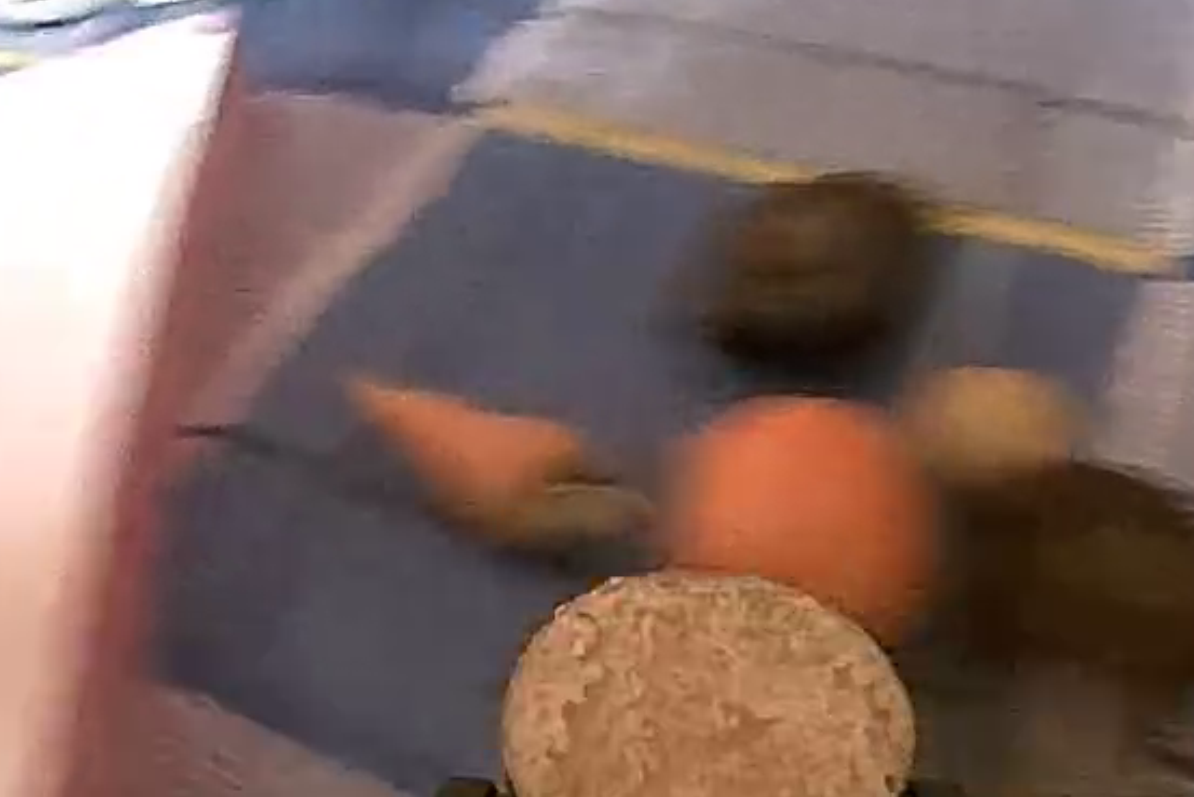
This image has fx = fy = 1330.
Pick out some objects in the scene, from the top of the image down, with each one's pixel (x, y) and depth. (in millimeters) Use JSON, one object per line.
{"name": "dark brown round object", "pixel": [825, 268], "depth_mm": 232}
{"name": "small brown object", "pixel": [974, 428], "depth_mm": 210}
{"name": "small brown object", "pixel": [517, 482], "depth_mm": 218}
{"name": "small brown object", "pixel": [825, 500], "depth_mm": 188}

